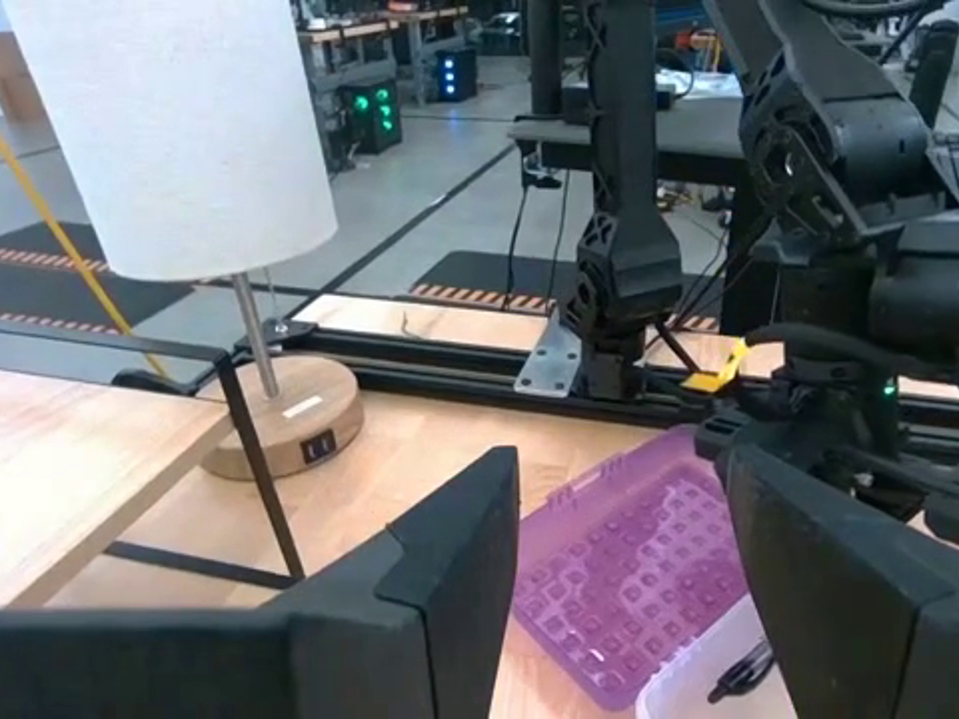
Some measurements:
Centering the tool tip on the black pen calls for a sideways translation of 8.4 centimetres to the right.
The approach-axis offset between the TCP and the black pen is 17.3 centimetres.
